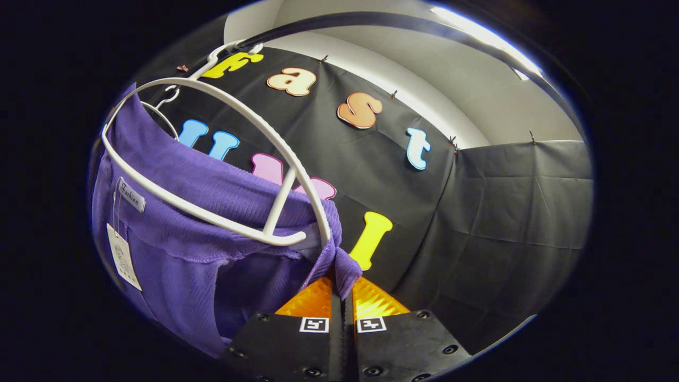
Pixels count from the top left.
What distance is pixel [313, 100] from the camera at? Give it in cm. Approximately 63.4 centimeters.
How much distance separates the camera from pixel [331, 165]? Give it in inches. Approximately 25.2 inches.
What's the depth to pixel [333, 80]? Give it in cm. Approximately 68.2 centimeters.
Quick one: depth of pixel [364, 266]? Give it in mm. Approximately 662 millimeters.
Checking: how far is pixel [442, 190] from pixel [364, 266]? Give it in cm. Approximately 65.6 centimeters.
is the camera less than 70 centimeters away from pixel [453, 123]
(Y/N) N.
